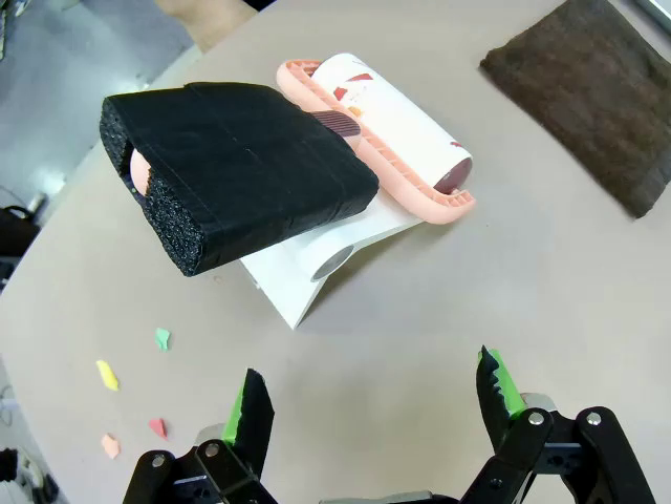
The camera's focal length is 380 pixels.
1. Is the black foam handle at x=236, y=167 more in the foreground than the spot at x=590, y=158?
yep
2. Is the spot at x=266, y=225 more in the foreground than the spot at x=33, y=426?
yep
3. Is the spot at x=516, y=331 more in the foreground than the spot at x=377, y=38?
yep
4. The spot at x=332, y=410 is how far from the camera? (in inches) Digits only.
9.4
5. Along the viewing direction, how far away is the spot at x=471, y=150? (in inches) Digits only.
9.5
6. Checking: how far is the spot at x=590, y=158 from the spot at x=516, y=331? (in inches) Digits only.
5.3
